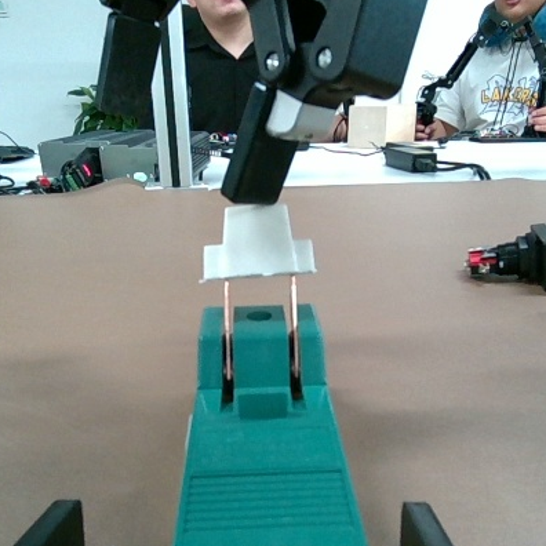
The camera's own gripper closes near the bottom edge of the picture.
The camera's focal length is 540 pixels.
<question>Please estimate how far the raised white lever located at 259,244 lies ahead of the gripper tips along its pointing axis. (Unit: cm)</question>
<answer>4.5</answer>
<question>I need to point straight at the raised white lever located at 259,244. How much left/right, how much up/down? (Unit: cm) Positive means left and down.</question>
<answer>[-0.4, -9.1]</answer>
